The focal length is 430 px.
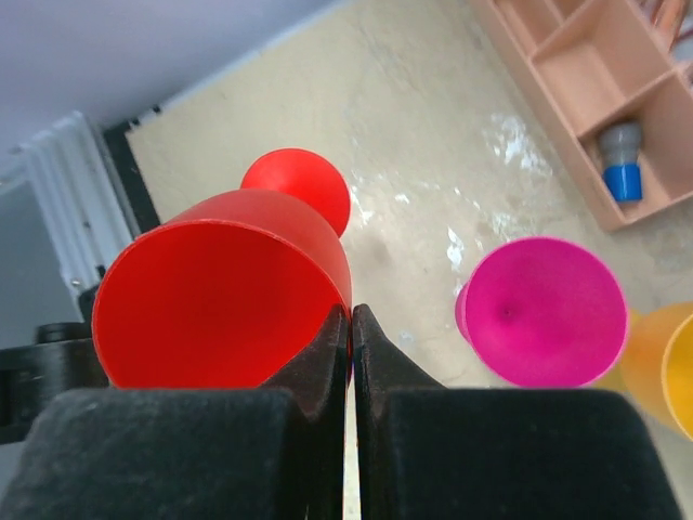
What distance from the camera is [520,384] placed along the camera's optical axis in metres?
0.231

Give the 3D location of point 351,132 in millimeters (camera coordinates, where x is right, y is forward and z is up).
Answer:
(-2, 429, 134)

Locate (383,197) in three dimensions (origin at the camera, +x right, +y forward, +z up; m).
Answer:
(0.029, 0.416, 0.066)

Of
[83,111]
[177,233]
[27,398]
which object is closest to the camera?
[177,233]

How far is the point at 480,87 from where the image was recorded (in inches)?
16.11

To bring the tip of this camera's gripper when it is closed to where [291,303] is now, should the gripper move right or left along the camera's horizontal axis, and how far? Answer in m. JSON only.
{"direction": "left", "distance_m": 0.026}

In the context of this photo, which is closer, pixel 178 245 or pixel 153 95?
pixel 178 245

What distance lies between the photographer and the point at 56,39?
0.388 metres

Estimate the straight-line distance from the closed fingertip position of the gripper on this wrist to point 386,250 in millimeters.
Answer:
265

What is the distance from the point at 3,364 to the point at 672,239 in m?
0.537

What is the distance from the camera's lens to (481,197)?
15.71 inches

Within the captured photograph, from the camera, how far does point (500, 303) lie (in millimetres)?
320

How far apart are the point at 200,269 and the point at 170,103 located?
0.393 metres

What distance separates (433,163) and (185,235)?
303mm

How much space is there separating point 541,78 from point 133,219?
1.438 ft

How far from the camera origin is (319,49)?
1.458ft

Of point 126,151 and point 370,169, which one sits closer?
point 370,169

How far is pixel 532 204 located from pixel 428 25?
0.209m

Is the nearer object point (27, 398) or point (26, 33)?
point (27, 398)

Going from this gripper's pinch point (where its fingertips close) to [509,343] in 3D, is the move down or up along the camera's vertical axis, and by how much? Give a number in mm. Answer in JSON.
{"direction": "down", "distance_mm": 39}

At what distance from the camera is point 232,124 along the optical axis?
45.5cm

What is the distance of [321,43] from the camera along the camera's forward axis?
1.459ft

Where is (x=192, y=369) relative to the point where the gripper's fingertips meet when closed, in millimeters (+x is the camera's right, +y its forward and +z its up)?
(-61, 13, -24)

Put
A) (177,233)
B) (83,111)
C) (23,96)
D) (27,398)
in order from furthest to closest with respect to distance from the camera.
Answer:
(83,111), (23,96), (27,398), (177,233)

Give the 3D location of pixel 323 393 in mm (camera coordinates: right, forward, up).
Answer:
(-5, 74, -22)

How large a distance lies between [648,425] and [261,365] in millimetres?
352

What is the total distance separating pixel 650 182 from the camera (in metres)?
0.358
